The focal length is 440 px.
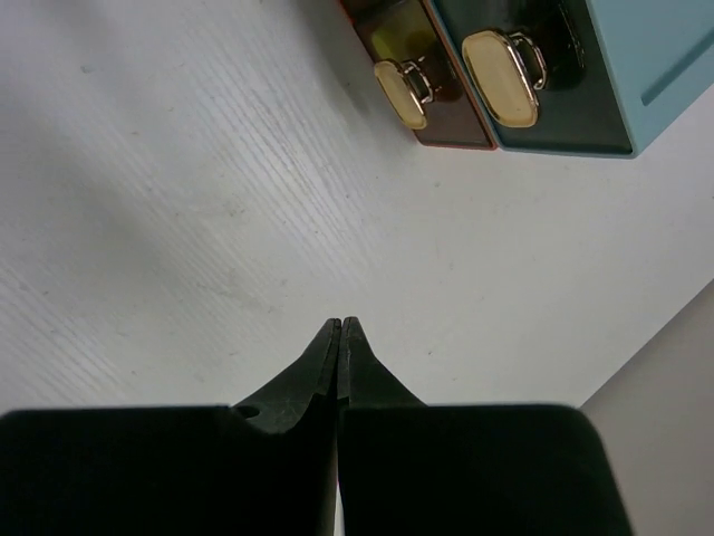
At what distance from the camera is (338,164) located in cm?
26.1

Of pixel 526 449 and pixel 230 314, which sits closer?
pixel 526 449

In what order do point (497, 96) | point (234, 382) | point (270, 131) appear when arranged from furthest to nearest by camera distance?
point (234, 382)
point (270, 131)
point (497, 96)

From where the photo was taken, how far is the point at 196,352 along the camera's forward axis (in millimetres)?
258

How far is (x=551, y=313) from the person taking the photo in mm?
375

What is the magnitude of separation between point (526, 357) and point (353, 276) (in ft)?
0.615

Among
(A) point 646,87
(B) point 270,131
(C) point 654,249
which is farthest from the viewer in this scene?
(C) point 654,249

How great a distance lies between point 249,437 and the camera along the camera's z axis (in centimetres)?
4.0

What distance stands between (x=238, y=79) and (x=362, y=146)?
3.09 inches

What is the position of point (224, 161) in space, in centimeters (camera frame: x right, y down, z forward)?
(-7.2, -5.9, 23.5)

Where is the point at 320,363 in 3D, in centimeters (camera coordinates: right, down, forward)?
(-0.9, 2.1, 10.2)

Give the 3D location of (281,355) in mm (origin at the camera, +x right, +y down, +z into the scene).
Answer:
(-49, 54, 281)

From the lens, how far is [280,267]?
26.4cm

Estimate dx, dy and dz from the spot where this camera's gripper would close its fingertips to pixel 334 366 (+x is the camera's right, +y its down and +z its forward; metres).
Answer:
(0.000, 0.003, -0.049)

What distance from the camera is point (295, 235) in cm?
26.2

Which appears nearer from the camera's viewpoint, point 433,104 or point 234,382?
point 433,104

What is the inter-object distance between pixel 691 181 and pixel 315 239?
1.208 ft

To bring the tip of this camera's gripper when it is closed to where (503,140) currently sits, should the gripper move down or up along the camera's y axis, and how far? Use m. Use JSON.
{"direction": "up", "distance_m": 0.080}

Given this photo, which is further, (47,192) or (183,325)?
(183,325)

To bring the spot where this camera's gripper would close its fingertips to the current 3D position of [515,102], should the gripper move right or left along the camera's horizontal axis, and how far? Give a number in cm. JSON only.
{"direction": "right", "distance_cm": 6.3}

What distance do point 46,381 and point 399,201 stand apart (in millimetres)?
223

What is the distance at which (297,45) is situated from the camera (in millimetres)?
234

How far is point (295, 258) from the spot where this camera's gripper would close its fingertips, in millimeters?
125

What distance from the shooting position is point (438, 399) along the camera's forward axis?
1.140ft

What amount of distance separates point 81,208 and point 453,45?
189mm

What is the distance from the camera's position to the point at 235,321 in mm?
262

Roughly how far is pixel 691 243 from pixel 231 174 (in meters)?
0.445
